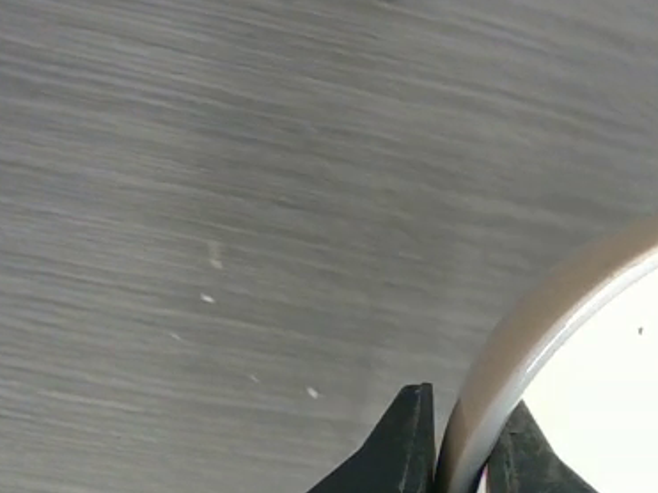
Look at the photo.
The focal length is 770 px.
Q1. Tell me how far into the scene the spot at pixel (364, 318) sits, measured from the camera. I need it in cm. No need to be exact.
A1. About 31 centimeters from the camera.

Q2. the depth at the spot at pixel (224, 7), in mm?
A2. It's roughly 326 millimeters from the lens.

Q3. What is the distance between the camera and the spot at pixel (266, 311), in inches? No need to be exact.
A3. About 12 inches from the camera.

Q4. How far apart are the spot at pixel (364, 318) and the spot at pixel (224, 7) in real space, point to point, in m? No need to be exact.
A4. Approximately 0.14 meters.

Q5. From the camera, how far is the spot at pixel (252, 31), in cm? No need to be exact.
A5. Around 33 centimeters.

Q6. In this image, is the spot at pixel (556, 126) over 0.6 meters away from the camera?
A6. no

